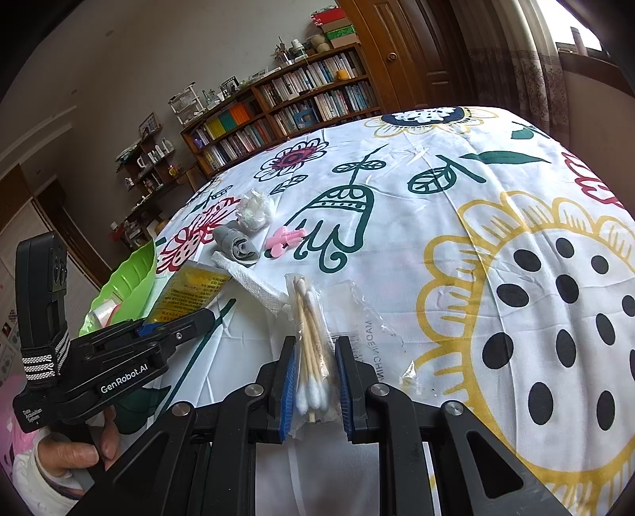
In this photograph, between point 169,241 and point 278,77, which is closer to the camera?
point 169,241

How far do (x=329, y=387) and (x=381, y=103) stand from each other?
1.823 meters

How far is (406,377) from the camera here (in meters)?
0.106

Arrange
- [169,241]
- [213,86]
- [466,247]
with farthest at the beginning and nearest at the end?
1. [213,86]
2. [169,241]
3. [466,247]

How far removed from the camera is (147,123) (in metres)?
1.666

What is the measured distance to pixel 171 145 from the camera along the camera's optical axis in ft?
6.192

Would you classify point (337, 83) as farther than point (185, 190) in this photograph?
No

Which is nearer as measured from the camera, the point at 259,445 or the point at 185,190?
the point at 259,445

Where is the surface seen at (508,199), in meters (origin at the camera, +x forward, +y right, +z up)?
(0.148, 0.154, 0.066)

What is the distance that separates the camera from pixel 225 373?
15.0cm

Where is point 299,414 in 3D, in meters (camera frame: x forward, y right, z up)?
(0.096, -0.009, -0.060)

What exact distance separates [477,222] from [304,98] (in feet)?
5.848

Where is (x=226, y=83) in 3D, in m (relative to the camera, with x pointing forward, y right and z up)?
(1.385, -0.748, 1.573)

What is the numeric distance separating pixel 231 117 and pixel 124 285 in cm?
188.7

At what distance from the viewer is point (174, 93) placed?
1462mm

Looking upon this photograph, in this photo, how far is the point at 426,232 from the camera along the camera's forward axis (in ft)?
0.531

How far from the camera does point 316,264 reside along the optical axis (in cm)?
18.5

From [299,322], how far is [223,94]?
2.148 metres

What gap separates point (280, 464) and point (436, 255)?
0.154 metres

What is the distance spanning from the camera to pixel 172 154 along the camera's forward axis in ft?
6.456

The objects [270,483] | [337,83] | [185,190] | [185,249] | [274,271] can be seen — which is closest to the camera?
[270,483]

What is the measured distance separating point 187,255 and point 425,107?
1.958m

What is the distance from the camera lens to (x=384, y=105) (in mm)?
1356
